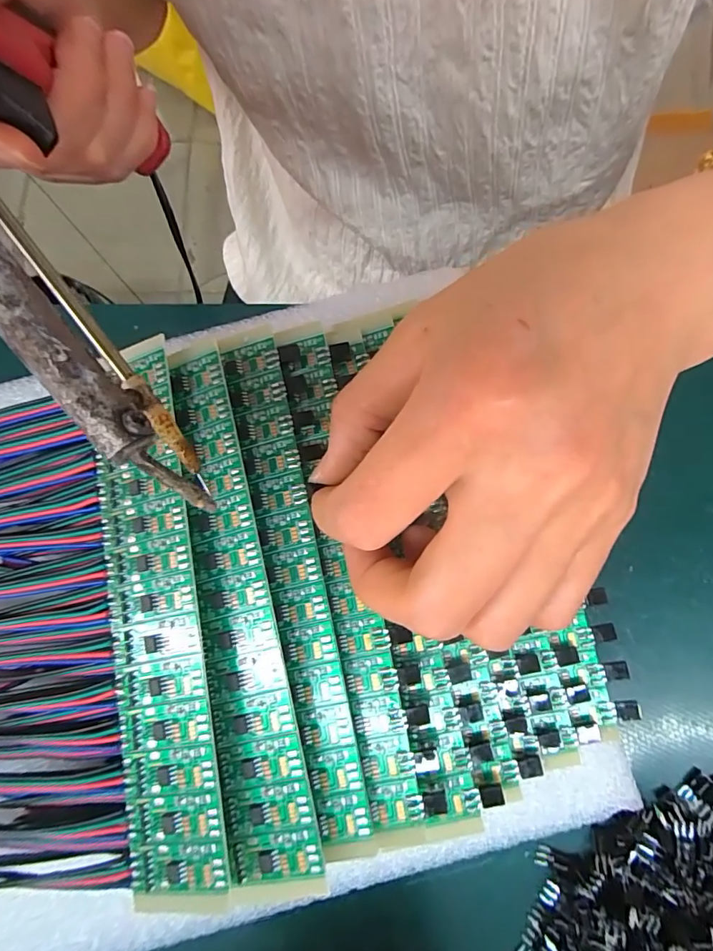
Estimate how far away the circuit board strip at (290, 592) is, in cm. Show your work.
Endpoints: (246, 340), (351, 842)
Physical size ≈ 16.4 cm
Size in pixels = √((351 − 246)² + (842 − 340)²) = 513 px
Focal length ≈ 450 px
Depth = focal length × physical size / size in pixels = 450 × 16.4 / 513 = 14.4 cm
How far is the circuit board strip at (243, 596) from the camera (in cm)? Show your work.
Endpoints: (192, 350), (280, 890)
Physical size ≈ 16.8 cm
Size in pixels = √((280 − 192)² + (890 − 350)²) = 547 px
Depth = focal length × physical size / size in pixels = 450 × 16.8 / 547 = 13.8 cm
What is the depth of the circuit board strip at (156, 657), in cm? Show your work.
Endpoints: (130, 464), (179, 898)
Physical size ≈ 13.1 cm
Size in pixels = √((179 − 130)² + (898 − 464)²) = 437 px
Depth = focal length × physical size / size in pixels = 450 × 13.1 / 437 = 13.5 cm
